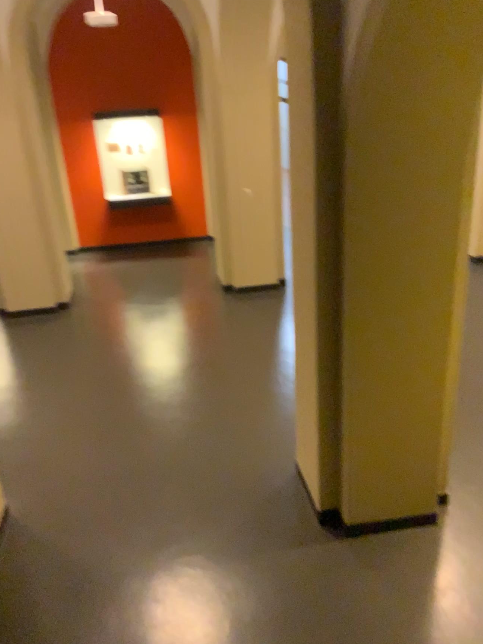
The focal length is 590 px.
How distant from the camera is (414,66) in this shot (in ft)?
7.98

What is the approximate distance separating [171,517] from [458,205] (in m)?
2.43

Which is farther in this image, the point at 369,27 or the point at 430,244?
the point at 430,244

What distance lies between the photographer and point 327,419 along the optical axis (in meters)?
3.34

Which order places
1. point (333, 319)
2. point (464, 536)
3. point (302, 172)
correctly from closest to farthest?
point (302, 172), point (333, 319), point (464, 536)

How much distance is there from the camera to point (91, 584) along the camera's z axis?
126 inches

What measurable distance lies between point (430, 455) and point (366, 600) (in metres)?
0.88

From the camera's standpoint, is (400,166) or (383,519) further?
(383,519)

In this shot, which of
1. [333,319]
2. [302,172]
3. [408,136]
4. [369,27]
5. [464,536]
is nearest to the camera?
[369,27]

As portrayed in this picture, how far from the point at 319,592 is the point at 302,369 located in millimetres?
1159

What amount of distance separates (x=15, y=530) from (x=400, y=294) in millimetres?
2653

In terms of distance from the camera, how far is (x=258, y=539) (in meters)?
3.43

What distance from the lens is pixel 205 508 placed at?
3695 mm

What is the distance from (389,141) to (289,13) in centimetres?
75

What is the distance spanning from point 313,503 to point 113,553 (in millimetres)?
1207

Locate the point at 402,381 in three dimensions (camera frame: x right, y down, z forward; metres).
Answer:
(0.86, 0.31, 3.17)

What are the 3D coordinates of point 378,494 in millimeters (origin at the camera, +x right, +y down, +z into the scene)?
(795, 1008, 3460)

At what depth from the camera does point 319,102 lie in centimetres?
266

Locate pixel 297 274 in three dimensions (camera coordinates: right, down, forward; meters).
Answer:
(0.29, -0.25, 3.14)

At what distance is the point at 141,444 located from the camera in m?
4.38

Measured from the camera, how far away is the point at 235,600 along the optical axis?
10.0 ft

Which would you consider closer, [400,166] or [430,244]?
[400,166]

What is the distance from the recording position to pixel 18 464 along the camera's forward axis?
424cm
